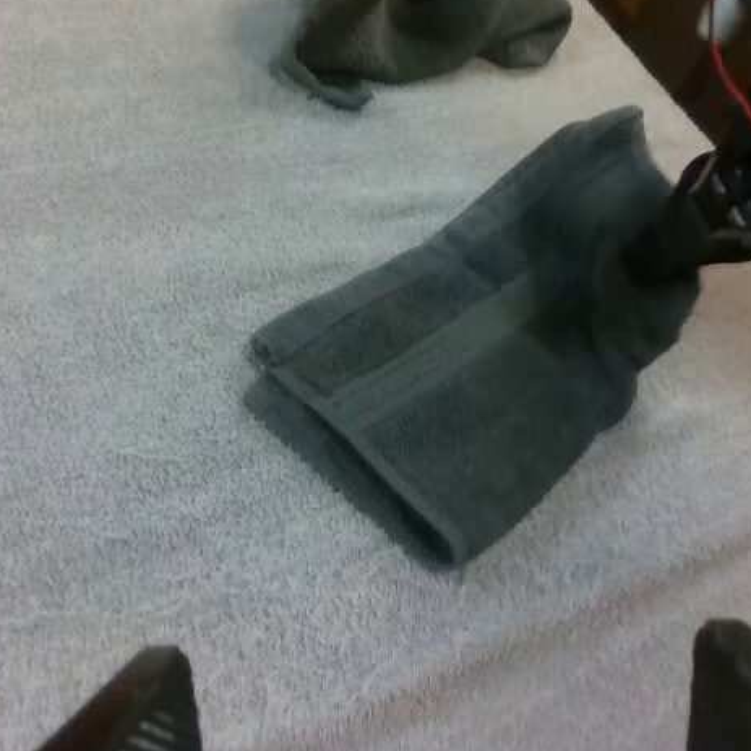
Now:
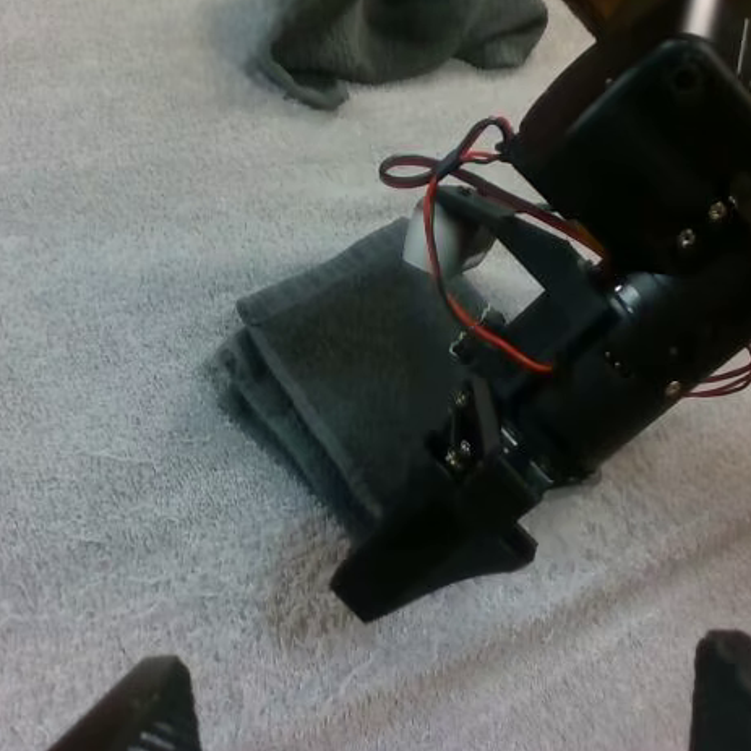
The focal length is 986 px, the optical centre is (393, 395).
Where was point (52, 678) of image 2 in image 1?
[79, 674]
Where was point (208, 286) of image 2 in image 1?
[233, 285]
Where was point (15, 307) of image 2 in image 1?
[43, 306]
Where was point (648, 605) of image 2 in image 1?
[671, 606]
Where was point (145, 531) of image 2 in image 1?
[170, 528]
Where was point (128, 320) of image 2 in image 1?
[155, 319]
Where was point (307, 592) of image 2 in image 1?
[331, 590]
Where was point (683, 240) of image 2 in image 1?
moved
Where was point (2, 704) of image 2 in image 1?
[29, 699]
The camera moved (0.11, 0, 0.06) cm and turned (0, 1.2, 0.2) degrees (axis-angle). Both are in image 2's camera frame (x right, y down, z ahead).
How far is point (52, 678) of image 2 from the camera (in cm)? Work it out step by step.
Match in image 1: (79, 674)
Lens distortion: small
Without the rotation = (79, 674) rotated by (0, -1.2, -0.2) degrees = (57, 677)
Shift in x = 57 - 52 = 5 px, too small to triangulate
Depth by eye ≈ 27.8 cm
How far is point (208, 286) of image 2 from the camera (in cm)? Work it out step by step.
Match in image 1: (233, 285)
Lens distortion: small
Without the rotation = (233, 285) rotated by (0, -1.2, -0.2) degrees = (211, 285)
Shift in x = 211 - 208 = 3 px, too small to triangulate
Depth by eye ≈ 37.6 cm
